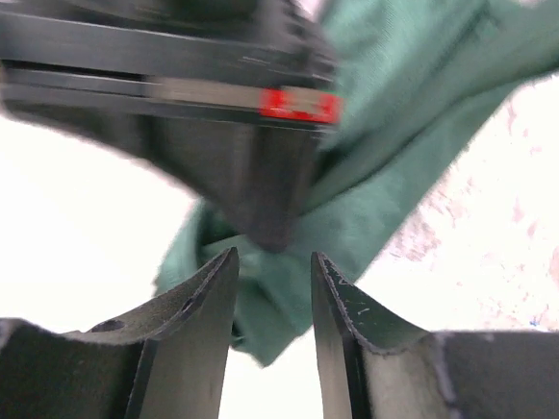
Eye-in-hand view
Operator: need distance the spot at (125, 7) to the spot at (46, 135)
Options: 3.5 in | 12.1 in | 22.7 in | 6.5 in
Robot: 6.5 in
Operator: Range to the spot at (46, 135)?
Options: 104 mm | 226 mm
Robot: 226 mm
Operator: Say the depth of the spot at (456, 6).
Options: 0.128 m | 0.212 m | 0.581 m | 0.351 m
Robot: 0.212 m
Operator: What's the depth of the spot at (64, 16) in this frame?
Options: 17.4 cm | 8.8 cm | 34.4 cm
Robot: 8.8 cm
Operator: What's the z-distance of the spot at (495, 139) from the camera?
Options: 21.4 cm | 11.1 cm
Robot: 21.4 cm
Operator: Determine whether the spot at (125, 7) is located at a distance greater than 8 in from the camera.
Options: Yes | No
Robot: No
